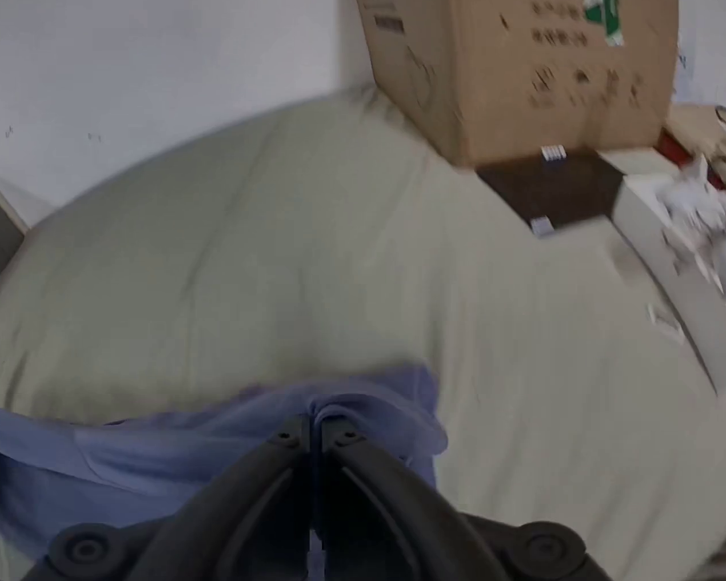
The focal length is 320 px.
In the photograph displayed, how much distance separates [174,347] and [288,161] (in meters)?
0.418

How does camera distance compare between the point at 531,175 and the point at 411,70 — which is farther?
the point at 411,70

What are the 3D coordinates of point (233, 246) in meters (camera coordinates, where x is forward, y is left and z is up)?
(0.442, 0.187, 0.064)

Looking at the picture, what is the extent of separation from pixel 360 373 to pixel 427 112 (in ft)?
1.576

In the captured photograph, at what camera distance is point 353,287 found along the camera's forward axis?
14.09 inches

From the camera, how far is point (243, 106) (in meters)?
0.844

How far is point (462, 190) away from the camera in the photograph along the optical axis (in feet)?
1.463

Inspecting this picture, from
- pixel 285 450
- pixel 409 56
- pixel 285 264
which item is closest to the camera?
pixel 285 450

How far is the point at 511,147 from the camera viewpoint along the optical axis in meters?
0.465

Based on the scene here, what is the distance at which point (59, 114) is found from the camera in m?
0.628

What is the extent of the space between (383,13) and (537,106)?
0.391m

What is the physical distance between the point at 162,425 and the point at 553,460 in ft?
1.201

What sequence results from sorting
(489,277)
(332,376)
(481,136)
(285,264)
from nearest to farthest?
(332,376) → (489,277) → (285,264) → (481,136)

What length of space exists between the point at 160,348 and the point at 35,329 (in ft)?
1.290

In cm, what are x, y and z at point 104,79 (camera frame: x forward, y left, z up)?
(62.5, 76.1, 65.6)

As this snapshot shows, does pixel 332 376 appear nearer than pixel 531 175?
Yes

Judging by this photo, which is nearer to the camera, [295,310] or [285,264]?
[295,310]

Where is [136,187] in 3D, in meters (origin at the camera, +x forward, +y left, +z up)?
(0.709, 0.613, 0.287)

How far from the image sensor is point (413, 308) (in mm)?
330

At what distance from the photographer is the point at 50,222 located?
2.559ft

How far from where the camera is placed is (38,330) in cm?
40.2

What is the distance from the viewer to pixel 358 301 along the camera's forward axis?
345 millimetres

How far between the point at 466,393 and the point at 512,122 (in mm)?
407
